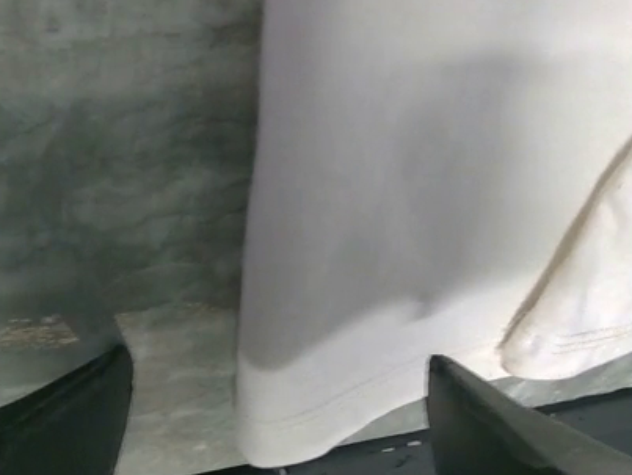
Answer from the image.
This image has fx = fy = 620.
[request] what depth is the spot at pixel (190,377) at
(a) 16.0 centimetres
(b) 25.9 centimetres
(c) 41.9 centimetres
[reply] (a)
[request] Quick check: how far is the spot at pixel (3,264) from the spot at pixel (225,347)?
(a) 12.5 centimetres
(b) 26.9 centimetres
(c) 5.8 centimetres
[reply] (c)
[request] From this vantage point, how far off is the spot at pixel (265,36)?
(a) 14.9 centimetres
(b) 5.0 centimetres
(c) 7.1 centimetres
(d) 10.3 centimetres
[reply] (d)
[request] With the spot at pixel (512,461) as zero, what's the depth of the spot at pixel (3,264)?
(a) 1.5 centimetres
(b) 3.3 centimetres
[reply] (b)
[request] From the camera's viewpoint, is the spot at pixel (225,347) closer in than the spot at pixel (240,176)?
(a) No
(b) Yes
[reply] (a)
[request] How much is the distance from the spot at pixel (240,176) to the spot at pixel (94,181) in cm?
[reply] 2.8 centimetres.
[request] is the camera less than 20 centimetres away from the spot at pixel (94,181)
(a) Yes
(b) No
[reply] (a)
